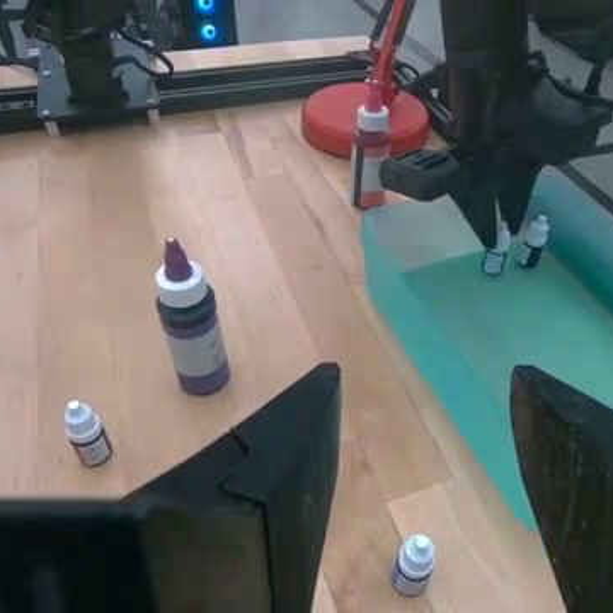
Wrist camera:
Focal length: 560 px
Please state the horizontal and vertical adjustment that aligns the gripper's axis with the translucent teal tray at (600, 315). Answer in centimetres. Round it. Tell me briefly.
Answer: Go 17 centimeters to the right and 11 centimeters down.
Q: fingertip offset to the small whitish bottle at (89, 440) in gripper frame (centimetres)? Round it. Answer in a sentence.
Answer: Go 18 centimeters to the left, 13 centimeters down and 17 centimeters forward.
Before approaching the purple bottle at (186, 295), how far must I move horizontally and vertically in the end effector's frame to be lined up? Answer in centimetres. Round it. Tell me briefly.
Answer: Move 12 centimeters to the left and 5 centimeters down.
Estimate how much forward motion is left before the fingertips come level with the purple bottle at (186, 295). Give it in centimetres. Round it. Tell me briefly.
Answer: 20 centimeters ahead.
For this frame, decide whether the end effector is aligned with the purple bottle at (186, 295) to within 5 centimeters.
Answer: no
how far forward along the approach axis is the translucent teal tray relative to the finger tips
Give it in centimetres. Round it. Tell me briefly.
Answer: Approx. 33 centimeters.
